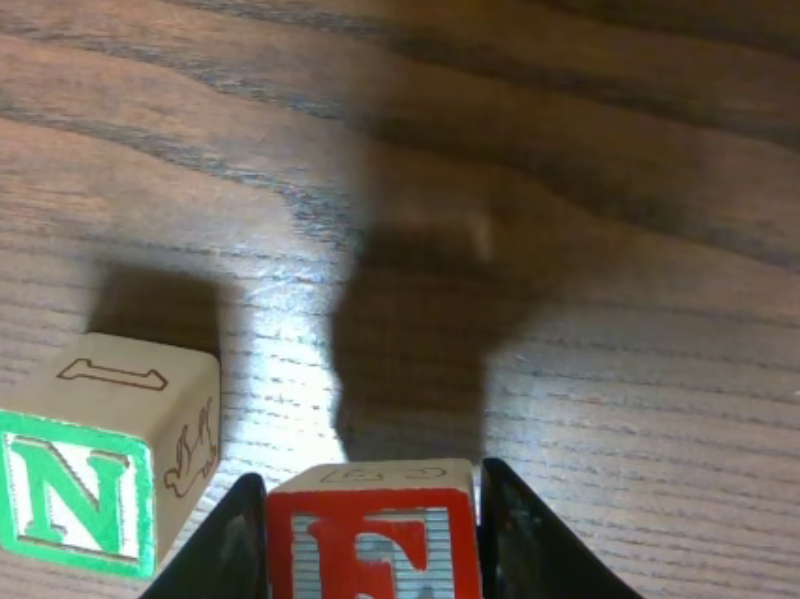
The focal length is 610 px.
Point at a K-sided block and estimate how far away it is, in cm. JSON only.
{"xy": [374, 571], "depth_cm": 7.9}
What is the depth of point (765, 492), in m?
0.114
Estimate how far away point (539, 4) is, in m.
0.093
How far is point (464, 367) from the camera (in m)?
0.115
